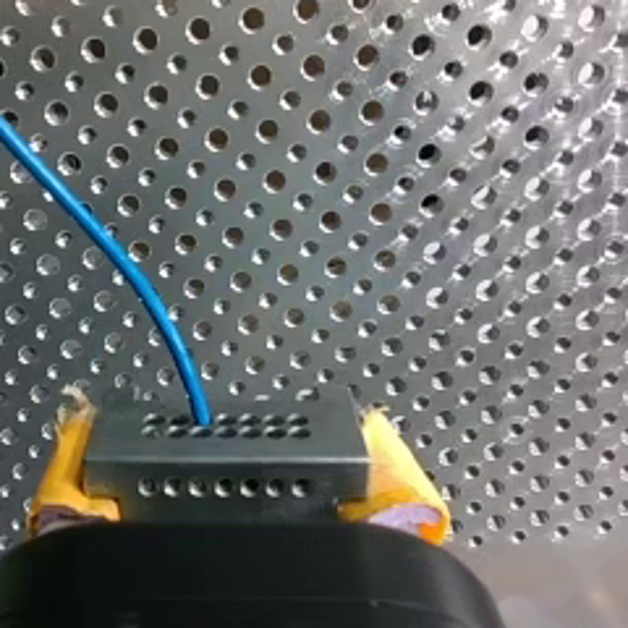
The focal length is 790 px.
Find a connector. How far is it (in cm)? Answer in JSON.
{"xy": [228, 438], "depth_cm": 12.5}
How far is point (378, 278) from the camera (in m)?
0.33
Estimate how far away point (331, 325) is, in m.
0.34
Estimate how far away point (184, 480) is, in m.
0.12
